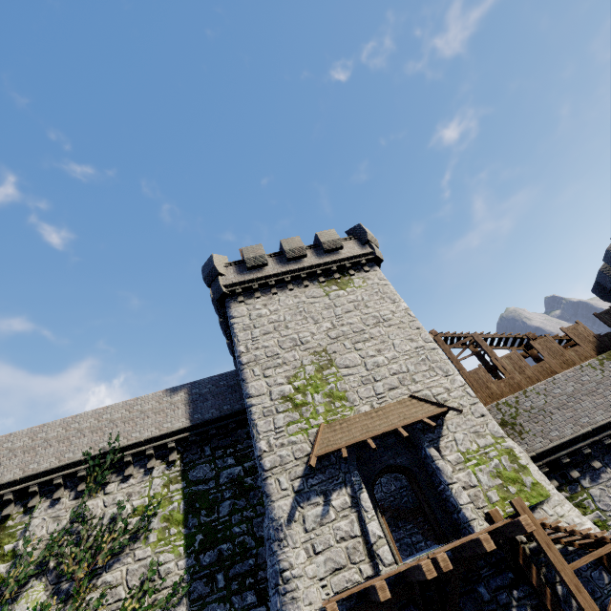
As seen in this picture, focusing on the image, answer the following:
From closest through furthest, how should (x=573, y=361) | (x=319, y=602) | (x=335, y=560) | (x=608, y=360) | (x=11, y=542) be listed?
(x=319, y=602) → (x=335, y=560) → (x=11, y=542) → (x=608, y=360) → (x=573, y=361)

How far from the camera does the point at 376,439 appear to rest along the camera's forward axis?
42.9 feet

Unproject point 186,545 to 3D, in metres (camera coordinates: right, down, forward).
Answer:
(-4.87, 9.84, 12.52)

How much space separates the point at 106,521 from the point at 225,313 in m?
11.0

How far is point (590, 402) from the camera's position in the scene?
14.1 metres

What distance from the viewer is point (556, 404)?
14.5 metres

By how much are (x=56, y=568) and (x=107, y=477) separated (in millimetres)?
3237

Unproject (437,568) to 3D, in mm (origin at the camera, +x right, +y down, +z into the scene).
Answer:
(3527, 7015, 8148)

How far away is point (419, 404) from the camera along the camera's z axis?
12.9 metres

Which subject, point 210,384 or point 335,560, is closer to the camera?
point 335,560

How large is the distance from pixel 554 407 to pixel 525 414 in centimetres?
133

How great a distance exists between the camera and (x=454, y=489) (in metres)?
10.9

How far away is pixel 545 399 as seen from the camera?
1470 centimetres

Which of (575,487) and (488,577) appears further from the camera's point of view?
(575,487)

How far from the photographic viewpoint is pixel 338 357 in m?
15.0

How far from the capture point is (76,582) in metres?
11.5

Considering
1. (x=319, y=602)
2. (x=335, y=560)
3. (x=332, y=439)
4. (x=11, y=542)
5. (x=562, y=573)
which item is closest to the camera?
(x=562, y=573)

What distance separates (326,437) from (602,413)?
1267cm

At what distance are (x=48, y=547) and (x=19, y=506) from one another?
287 cm

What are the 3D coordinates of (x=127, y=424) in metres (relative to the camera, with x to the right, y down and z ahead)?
(-9.05, 6.04, 15.53)

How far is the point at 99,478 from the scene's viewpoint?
14016 mm

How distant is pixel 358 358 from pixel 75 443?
14.4m

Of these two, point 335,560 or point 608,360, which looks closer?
point 335,560
